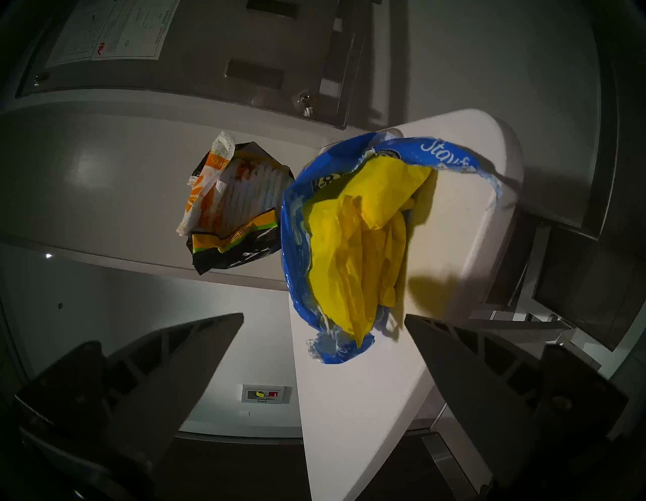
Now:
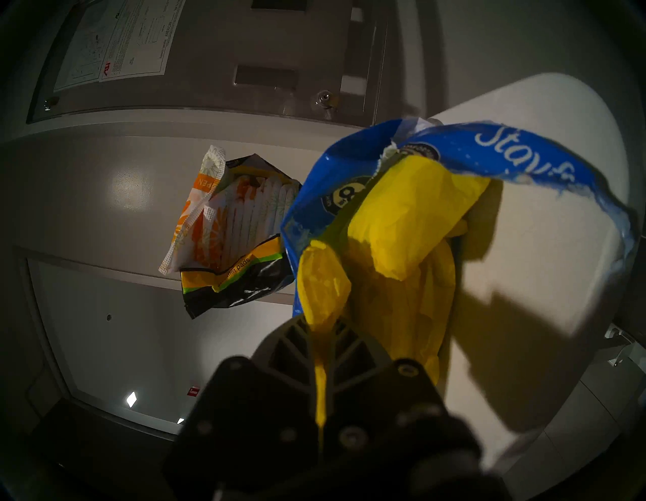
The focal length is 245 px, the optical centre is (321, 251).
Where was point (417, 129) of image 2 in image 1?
[385, 139]
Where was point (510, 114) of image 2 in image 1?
[442, 132]
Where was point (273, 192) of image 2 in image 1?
[266, 175]
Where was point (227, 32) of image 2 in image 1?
[221, 27]
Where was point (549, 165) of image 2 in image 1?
[458, 159]
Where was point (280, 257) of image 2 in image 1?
[275, 225]
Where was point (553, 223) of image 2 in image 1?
[463, 196]
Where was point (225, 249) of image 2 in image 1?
[224, 220]
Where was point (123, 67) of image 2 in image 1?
[118, 49]
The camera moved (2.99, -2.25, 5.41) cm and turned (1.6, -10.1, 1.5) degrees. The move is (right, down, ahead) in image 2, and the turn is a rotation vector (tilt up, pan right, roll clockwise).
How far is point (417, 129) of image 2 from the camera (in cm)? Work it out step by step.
Match in image 1: (385, 139)
Lens distortion: small
Corrected for the turn = (385, 139) rotated by (-1.6, 10.1, -1.5) degrees = (430, 138)
Disparity in x = 430 − 417 = 13 px
Pixels from centre = 430 − 321 = 109 px
Depth = (focal length × move right − pixels from centre × move ahead) ÷ disparity = (245 × 2.99 − 109 × 5.41) ÷ 13 = (732.55 − 589.69) ÷ 13 = 142.86 ÷ 13 = 11.0 cm
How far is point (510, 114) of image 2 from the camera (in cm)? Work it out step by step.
Match in image 1: (442, 132)
Lens distortion: too large to triangulate
Depth by eye ≈ 9.1 cm
